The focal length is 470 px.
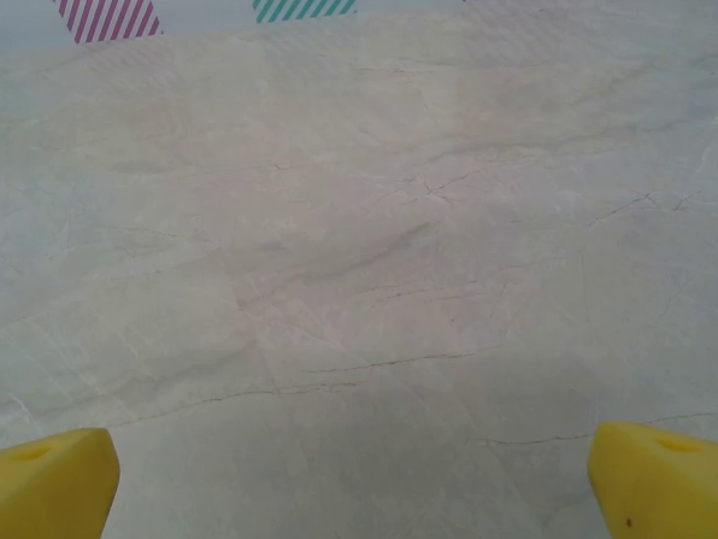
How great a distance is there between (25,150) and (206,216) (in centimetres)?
16.6

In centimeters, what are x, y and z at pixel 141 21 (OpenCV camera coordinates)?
(-19.3, -22.1, 41.2)

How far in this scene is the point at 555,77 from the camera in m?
0.293

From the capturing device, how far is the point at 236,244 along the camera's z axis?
0.229 m

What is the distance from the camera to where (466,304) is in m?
0.194

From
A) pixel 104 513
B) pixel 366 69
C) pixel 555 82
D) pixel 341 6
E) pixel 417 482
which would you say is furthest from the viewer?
pixel 341 6

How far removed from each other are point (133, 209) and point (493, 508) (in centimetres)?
22.5

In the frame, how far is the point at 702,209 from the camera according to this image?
21.3 cm

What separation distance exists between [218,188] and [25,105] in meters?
0.215

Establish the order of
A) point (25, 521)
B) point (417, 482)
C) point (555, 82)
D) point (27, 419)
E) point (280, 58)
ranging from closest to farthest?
point (25, 521), point (417, 482), point (27, 419), point (555, 82), point (280, 58)

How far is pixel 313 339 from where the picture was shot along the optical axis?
0.191 meters

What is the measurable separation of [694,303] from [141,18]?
458 mm

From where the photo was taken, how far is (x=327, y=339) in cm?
19.0

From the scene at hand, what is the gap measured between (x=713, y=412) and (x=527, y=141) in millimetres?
154

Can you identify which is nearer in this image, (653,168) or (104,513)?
(104,513)

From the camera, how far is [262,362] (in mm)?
186

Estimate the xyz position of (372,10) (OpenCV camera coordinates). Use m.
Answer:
(0.012, -0.219, 0.399)

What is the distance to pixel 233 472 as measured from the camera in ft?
0.524

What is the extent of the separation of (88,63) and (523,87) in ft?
1.131

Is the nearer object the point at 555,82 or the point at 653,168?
the point at 653,168

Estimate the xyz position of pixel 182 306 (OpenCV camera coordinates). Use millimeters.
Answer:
(-79, 17, 208)

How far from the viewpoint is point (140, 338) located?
0.199m

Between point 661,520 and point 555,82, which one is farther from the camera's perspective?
point 555,82
